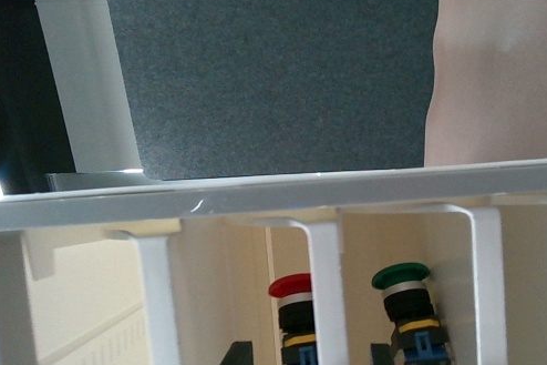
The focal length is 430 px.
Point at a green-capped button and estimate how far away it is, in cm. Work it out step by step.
Location: (401, 276)
Endpoints: (372, 281), (428, 268)
Apparent size = √((428 − 372)² + (281 − 268)²) = 57 px
True size ≈ 3.7 cm
Depth = focal length × true size ÷ apparent size = 430 × 3.7 ÷ 57 = 27.9 cm
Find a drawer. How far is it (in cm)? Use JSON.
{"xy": [326, 281], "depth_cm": 17.1}
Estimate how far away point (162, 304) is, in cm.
16.6
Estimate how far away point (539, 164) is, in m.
0.16
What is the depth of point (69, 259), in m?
0.21
